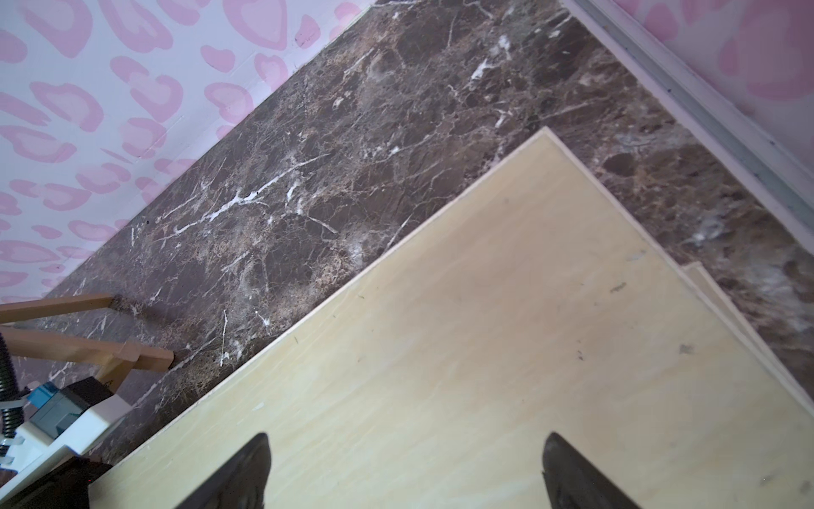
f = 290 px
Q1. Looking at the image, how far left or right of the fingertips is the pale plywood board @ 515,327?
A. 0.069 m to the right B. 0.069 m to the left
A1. A. 0.069 m to the right

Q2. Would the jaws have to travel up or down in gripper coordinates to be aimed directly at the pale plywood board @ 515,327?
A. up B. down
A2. B. down

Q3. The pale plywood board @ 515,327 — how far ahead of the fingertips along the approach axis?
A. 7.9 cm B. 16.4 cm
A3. A. 7.9 cm

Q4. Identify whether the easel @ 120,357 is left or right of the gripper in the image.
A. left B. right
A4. A. left

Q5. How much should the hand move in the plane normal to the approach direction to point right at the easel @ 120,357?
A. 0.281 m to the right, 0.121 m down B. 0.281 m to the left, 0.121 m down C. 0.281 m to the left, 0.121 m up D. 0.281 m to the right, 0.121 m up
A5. B. 0.281 m to the left, 0.121 m down

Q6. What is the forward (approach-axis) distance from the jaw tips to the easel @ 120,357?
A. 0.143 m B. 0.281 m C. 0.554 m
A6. A. 0.143 m

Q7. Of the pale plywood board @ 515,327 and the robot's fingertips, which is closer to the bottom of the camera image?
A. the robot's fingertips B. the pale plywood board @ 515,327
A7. A. the robot's fingertips

